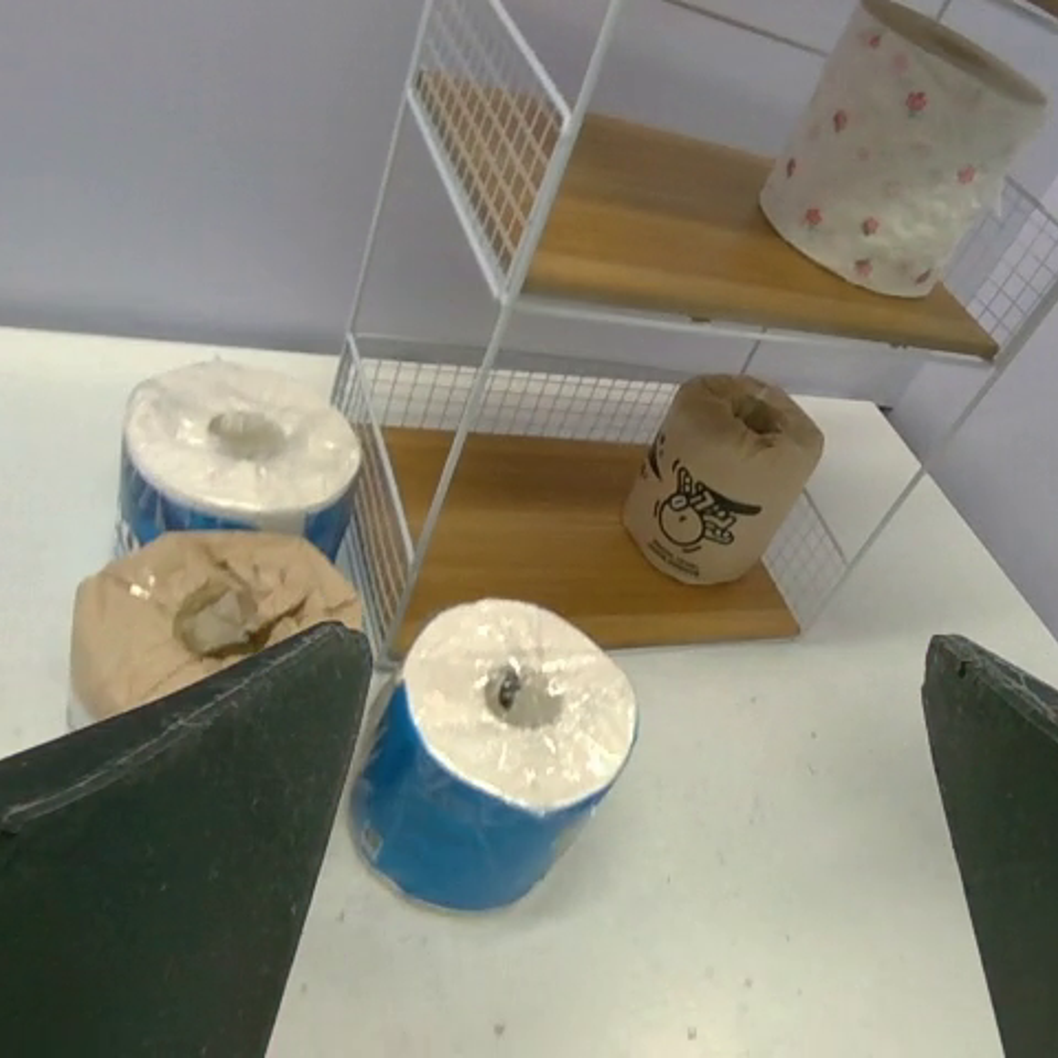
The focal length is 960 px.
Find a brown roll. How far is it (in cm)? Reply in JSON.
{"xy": [210, 622], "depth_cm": 37.8}
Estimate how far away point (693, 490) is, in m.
0.613
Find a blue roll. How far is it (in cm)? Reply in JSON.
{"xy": [497, 754], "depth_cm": 39.7}
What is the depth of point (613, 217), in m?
0.453
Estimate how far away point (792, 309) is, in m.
0.462
